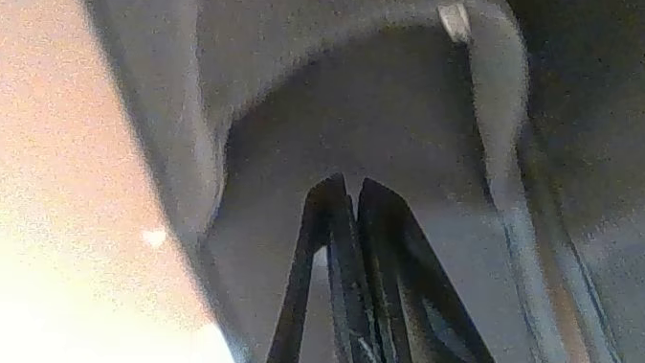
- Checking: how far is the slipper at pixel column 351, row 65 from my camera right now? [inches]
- ~6.1 inches.
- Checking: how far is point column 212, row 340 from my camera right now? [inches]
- ~6.3 inches.
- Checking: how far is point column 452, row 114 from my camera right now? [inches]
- ~6.2 inches.
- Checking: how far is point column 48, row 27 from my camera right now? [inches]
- ~6.6 inches.
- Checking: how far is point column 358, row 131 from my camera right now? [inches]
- ~6.2 inches.
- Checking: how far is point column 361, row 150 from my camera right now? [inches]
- ~6.2 inches.
